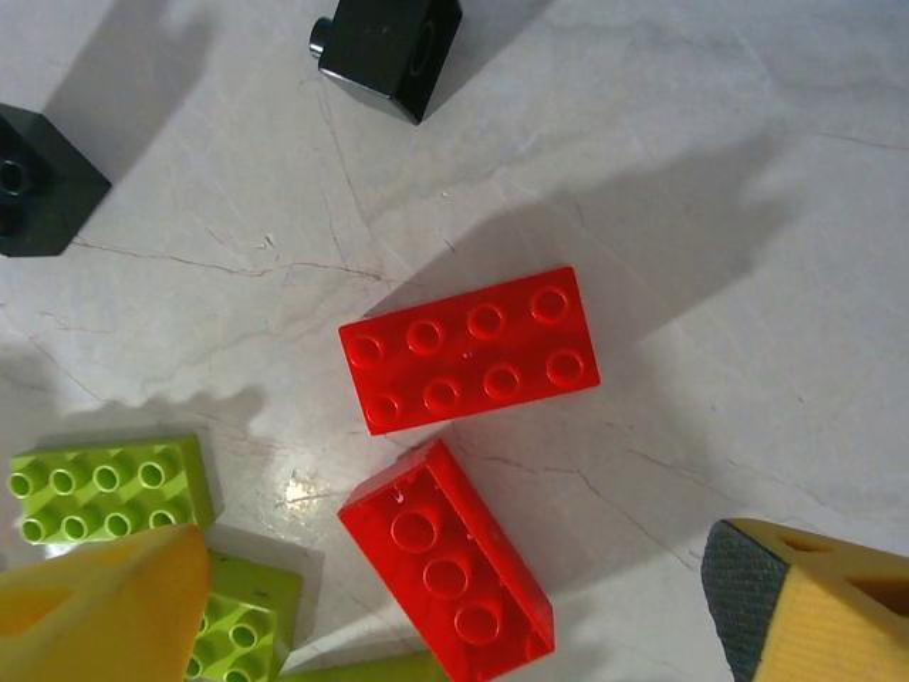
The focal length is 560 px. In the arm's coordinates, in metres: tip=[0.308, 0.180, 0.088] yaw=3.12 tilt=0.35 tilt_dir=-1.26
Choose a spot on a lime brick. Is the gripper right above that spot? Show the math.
Lime brick: pixel (87, 493)
Spot straight below the gripper: (484, 426)
Offset right in the image ≈ -0.130 m
Offset up in the image ≈ -0.024 m
Image right, in the arm's axes = (cos(yaw), sin(yaw)) = (cos(3.12), sin(3.12)) = (-1.000, 0.022)
Image up, in the arm's axes = (-sin(yaw), cos(yaw)) = (-0.022, -1.000)
Move = offset right · image right + offset up · image up = -0.130 · (-1.000, 0.022) + (-0.024) · (-0.022, -1.000) = (0.131, 0.021) m
Goal = tip + move = (0.308, 0.180) + (0.131, 0.021) = (0.439, 0.201) m
Distance to move = √(0.131² + 0.021²) = 0.133 m
Lined up (within 0.02 m)? 0.133 ≥ 0.02, so no
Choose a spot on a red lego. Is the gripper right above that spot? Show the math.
Red lego: pixel (418, 519)
Spot straight below the gripper: (484, 426)
Offset right in the image ≈ -0.017 m
Offset up in the image ≈ -0.021 m
Image right, in the arm's axes = (cos(yaw), sin(yaw)) = (cos(3.12), sin(3.12)) = (-1.000, 0.022)
Image up, in the arm's axes = (-sin(yaw), cos(yaw)) = (-0.022, -1.000)
Move = offset right · image right + offset up · image up = -0.017 · (-1.000, 0.022) + (-0.021) · (-0.022, -1.000) = (0.017, 0.021) m
Goal = tip + move = (0.308, 0.180) + (0.017, 0.021) = (0.325, 0.201) m
Distance to move = √(0.017² + 0.021²) = 0.027 m
Lined up (within 0.02 m)? 0.027 ≥ 0.02, so no
